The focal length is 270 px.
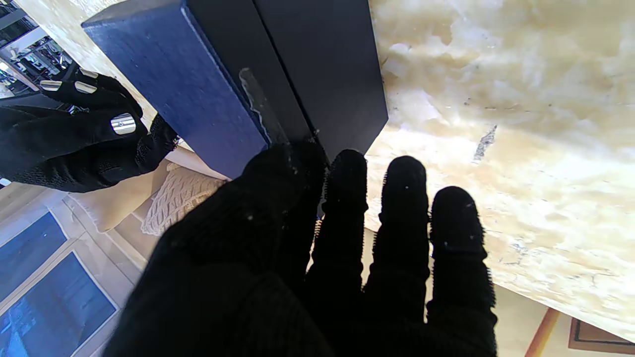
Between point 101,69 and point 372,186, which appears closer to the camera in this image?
point 372,186

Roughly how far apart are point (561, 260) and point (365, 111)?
8.62 inches

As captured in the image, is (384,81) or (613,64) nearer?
(613,64)

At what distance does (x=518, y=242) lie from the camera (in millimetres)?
244

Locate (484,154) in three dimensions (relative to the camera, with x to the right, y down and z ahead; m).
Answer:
(0.120, -0.020, 0.191)

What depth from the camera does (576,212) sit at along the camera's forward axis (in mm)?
185

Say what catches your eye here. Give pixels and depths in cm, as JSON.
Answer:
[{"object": "dark box", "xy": [233, 84], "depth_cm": 10.3}]

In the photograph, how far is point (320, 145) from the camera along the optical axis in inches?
5.67

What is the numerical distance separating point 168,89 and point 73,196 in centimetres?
80.2

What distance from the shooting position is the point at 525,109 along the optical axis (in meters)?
0.152

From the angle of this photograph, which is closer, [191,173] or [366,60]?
[366,60]

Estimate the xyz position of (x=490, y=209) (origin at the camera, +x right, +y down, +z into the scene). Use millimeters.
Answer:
(151, 23, 231)

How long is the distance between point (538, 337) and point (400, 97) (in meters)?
0.333

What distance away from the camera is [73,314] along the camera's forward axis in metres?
0.453

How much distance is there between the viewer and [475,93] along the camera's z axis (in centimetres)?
16.1

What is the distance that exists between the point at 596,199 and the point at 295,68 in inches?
7.96

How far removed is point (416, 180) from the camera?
12.5 cm

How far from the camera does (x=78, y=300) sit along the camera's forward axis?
1.539 feet
